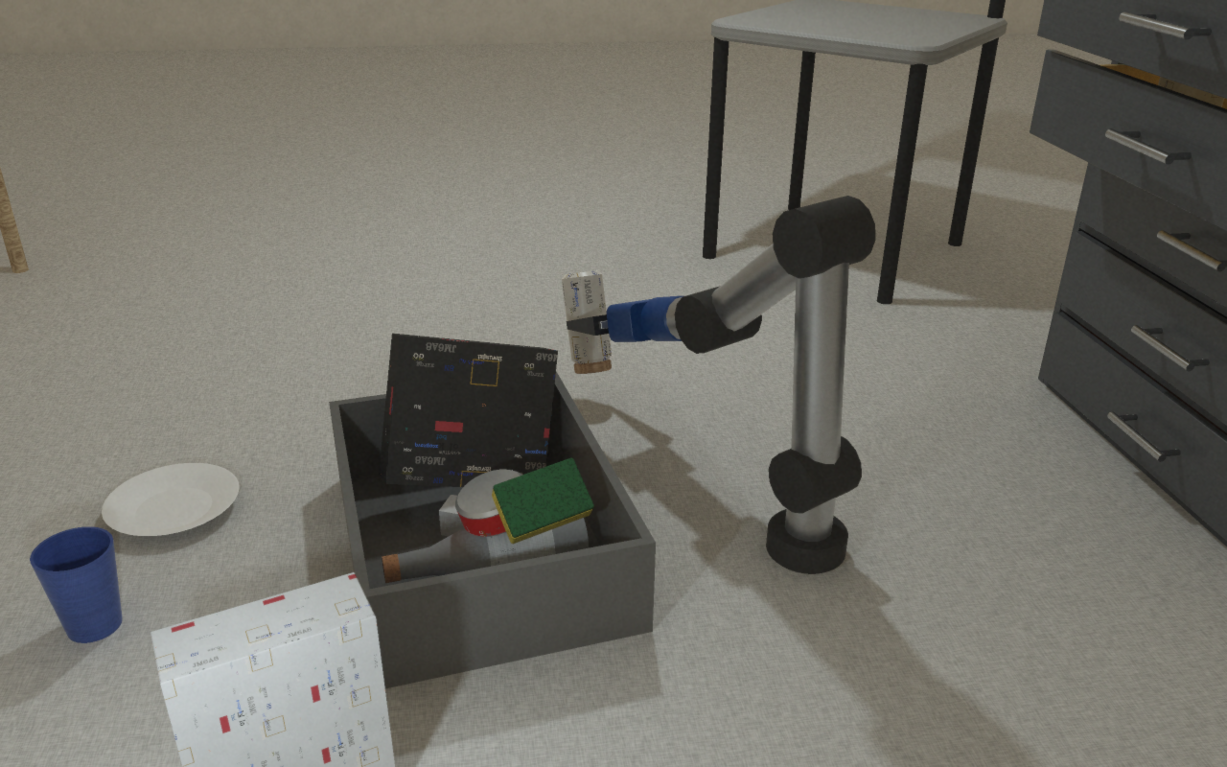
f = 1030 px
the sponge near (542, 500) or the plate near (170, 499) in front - The sponge.
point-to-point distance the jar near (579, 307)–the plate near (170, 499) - 2 ft.
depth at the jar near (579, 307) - 5 ft.
